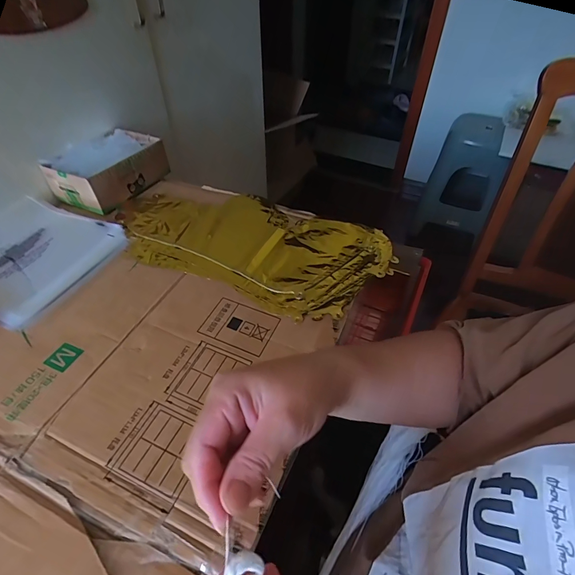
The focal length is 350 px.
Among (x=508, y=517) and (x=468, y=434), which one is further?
(x=468, y=434)

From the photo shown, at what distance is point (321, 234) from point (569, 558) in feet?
1.58

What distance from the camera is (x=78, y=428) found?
14.54 inches

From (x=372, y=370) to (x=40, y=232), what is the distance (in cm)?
60.6

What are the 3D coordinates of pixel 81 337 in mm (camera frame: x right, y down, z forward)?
(-263, 64, 448)

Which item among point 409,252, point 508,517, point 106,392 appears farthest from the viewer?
point 409,252

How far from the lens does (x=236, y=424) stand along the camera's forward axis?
209 mm

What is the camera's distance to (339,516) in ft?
2.78

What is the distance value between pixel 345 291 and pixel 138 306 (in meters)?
0.29

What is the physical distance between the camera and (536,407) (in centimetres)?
24.3

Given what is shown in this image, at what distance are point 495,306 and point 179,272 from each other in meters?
0.90

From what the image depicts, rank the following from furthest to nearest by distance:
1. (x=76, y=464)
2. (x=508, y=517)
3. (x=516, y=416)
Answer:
1. (x=76, y=464)
2. (x=516, y=416)
3. (x=508, y=517)

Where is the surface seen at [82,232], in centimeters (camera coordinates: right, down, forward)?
(-34.6, -9.4, 59.3)

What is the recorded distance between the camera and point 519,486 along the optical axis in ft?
0.69

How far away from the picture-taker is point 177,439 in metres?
0.36

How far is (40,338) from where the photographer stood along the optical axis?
44.8 centimetres

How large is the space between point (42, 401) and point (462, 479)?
0.42 m

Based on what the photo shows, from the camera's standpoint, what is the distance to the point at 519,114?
6.867ft

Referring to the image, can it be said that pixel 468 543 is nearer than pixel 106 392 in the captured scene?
Yes

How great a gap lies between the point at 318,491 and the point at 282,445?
789 mm

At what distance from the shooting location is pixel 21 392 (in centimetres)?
39.9

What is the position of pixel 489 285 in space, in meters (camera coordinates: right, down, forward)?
(0.576, -0.005, 1.006)

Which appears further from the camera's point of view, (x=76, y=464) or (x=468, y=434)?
(x=76, y=464)
